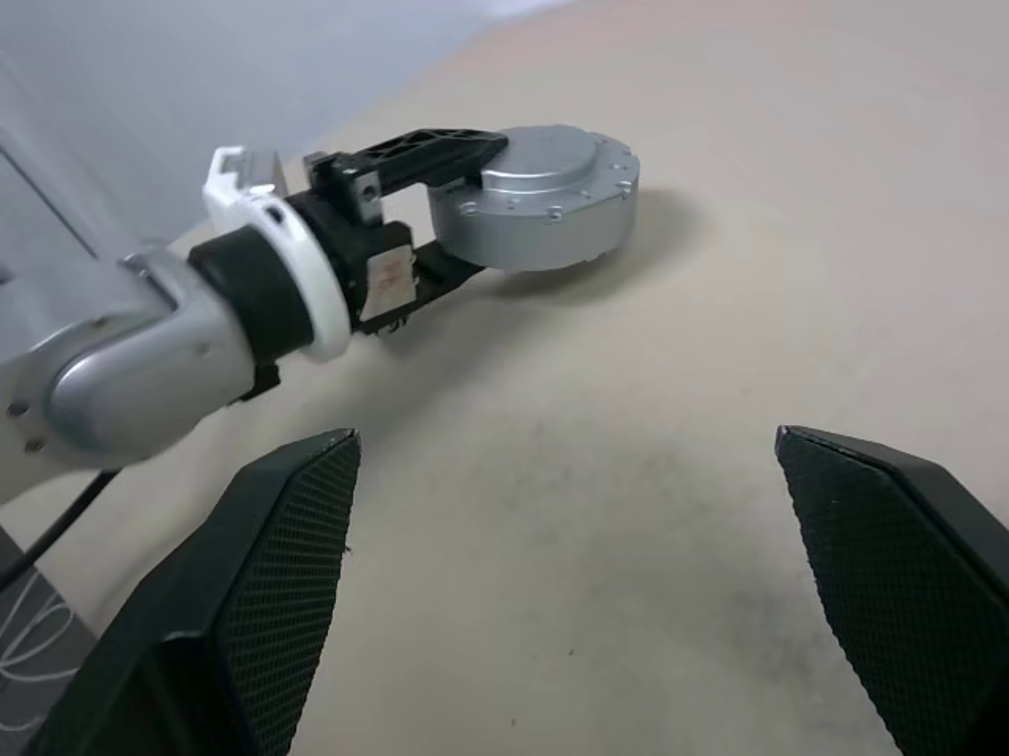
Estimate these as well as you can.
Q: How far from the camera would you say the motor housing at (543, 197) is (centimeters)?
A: 24.6 cm.
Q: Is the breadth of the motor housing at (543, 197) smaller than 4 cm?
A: Nope.
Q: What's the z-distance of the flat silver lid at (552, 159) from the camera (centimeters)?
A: 25.4 cm.
